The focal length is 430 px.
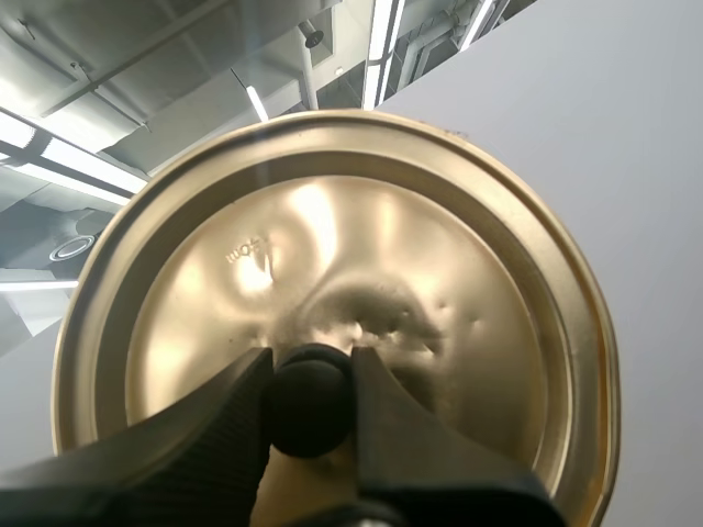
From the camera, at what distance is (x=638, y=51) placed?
48.5cm

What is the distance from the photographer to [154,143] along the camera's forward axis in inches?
77.06

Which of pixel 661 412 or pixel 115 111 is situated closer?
pixel 661 412

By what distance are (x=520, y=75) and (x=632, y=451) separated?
0.408 meters

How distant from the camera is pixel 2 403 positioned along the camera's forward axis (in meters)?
0.410

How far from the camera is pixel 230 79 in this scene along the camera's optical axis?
1.782 m

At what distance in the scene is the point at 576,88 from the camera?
476 mm

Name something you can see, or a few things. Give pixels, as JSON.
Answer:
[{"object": "gold lid", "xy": [331, 276]}]

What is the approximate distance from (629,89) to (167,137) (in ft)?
6.383

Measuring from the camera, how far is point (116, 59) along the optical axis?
1451mm

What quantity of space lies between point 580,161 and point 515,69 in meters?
0.133

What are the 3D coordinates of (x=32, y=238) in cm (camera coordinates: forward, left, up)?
(179.5, 138.9, 9.9)

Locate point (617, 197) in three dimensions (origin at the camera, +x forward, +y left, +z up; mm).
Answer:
(440, -268, 68)

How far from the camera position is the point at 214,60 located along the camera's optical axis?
165.8 cm

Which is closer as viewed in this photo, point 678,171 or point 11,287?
point 678,171

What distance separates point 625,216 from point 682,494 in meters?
0.268

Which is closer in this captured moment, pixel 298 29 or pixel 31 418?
pixel 31 418

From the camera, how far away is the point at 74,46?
1339mm
